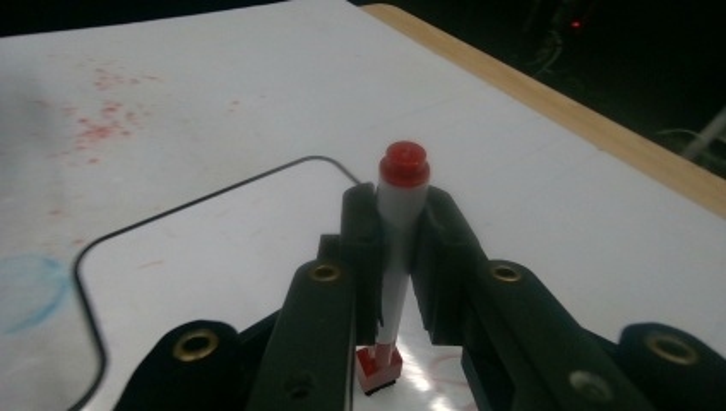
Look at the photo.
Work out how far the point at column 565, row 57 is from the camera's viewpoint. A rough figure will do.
163 centimetres
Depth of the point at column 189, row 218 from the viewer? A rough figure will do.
21 centimetres
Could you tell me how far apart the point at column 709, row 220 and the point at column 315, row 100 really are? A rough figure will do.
31 centimetres
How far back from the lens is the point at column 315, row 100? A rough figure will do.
32 centimetres
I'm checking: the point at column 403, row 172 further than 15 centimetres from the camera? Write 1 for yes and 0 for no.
0
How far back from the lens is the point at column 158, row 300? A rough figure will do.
18 centimetres
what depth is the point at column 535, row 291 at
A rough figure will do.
7 centimetres
